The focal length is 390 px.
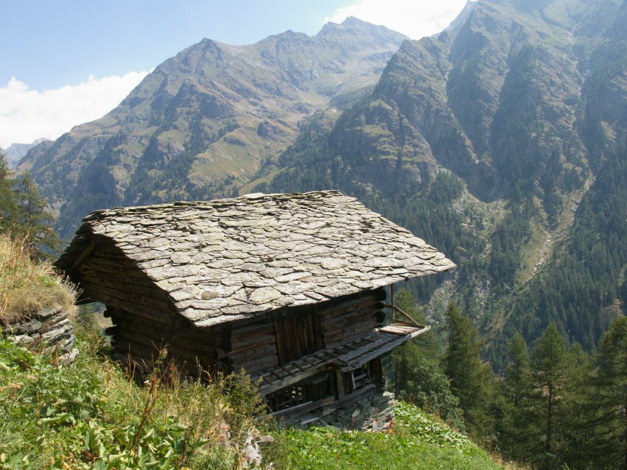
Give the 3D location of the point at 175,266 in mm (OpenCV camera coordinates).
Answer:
(-3186, 728, 9062)

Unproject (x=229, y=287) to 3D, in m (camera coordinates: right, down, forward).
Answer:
(-1.87, 1.17, 8.71)

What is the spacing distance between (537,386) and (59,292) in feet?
118

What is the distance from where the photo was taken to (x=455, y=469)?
932cm

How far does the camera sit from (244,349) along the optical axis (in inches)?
388

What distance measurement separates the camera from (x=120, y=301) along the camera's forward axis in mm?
11531

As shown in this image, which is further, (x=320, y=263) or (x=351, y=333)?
(x=351, y=333)

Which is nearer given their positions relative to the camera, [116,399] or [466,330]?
[116,399]

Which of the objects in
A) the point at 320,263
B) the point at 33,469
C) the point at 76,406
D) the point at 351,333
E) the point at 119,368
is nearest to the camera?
the point at 33,469

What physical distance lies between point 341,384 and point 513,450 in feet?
96.4

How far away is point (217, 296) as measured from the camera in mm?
8336

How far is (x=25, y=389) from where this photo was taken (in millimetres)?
4766

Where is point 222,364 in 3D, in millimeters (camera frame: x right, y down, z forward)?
(-2227, 3171, 9617)

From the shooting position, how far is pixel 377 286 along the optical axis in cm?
1021

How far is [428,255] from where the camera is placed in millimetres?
12453

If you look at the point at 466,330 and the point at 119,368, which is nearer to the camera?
the point at 119,368

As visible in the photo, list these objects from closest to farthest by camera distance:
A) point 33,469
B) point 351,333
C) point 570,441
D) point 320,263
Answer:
point 33,469 → point 320,263 → point 351,333 → point 570,441

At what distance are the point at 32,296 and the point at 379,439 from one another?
8.46 meters

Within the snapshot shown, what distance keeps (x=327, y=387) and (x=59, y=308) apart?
25.1 feet

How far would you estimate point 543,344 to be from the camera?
32.6 metres

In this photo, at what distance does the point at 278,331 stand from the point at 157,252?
12.2 ft

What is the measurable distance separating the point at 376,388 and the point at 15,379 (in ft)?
35.4

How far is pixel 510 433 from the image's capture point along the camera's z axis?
116ft
